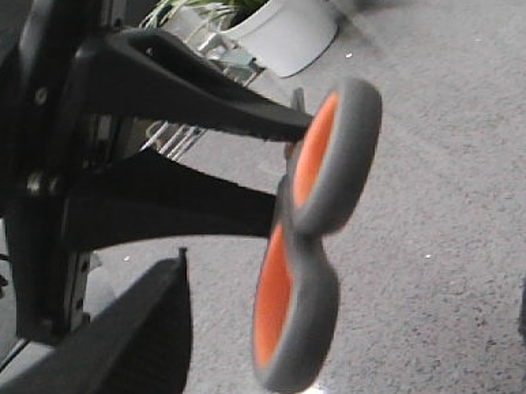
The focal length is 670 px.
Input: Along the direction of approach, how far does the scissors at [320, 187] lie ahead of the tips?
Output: 3.9 cm
